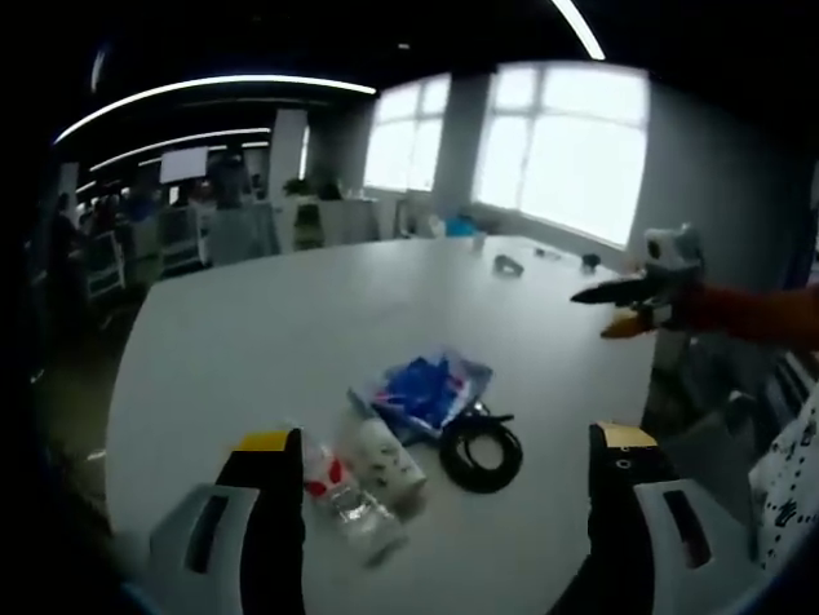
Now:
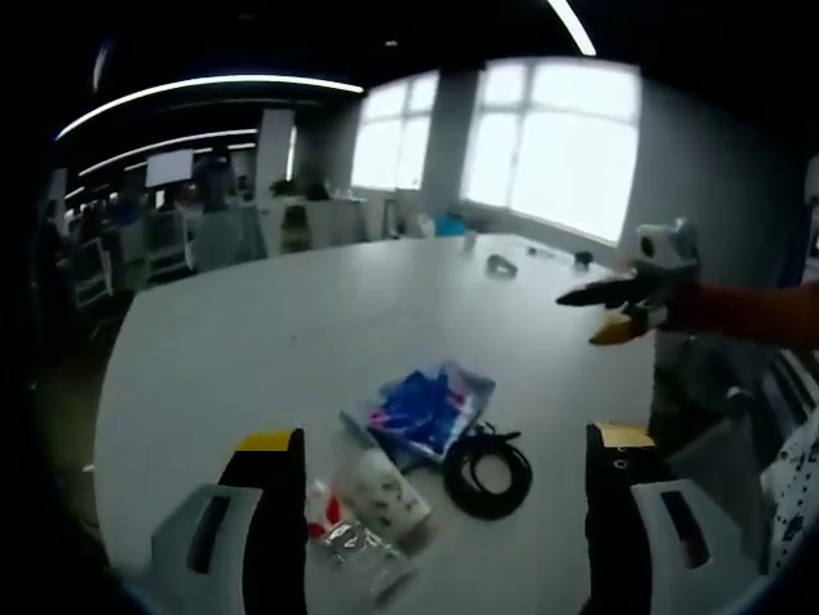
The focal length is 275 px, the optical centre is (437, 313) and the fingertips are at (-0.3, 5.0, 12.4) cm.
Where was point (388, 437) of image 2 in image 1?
[389, 412]
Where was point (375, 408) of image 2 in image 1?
[379, 388]
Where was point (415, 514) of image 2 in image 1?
[409, 478]
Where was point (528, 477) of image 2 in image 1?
[519, 457]
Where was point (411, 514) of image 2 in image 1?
[406, 477]
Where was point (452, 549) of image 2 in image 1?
[444, 518]
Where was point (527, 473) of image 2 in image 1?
[518, 453]
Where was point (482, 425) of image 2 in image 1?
[478, 408]
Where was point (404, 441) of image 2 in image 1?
[404, 416]
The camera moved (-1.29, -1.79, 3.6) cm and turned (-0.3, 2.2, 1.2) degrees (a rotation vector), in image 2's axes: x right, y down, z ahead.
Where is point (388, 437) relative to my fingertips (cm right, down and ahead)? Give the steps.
Same point in image 1: (389, 412)
Lens distortion: too large to triangulate
Estimated depth ≈ 29.4 cm
Right of the camera ≈ -5.8 cm
Down from the camera ≈ 14.4 cm
From the fingertips = (right, down, depth) − fingertips = (-5.8, 14.4, 29.4) − (-0.3, 5.0, 12.4) = (-5.5, 9.4, 17.0) cm
Is that point where the fingertips would close? no
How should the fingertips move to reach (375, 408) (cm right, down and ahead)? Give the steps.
Same point in image 1: (379, 388)
Lens distortion: too large to triangulate
Estimated depth ≈ 34.7 cm
Right of the camera ≈ -8.4 cm
Down from the camera ≈ 12.8 cm
From the fingertips = (right, down, depth) − fingertips = (-8.4, 12.8, 34.7) − (-0.3, 5.0, 12.4) = (-8.1, 7.8, 22.3) cm
Is that point where the fingertips would close? no
